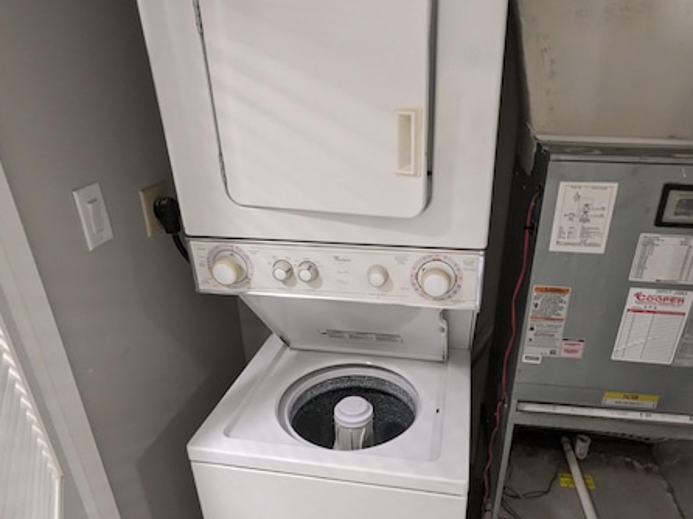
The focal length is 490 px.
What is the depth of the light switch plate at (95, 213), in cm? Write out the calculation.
Edge pixels: (85, 186), (101, 245)
Real size: about 14.8 cm
Apparent size = sqrt((101 - 85)^2 + (245 - 186)^2) = 61 px
Distance from the camera = focal length * real size / apparent size = 490 * 14.8 / 61 = 118.9 cm
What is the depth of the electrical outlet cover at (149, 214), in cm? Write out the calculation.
Edge pixels: (153, 183), (162, 233)
Real size: about 14.3 cm
Apparent size = sqrt((162 - 153)^2 + (233 - 183)^2) = 51 px
Distance from the camera = focal length * real size / apparent size = 490 * 14.3 / 51 = 137.4 cm
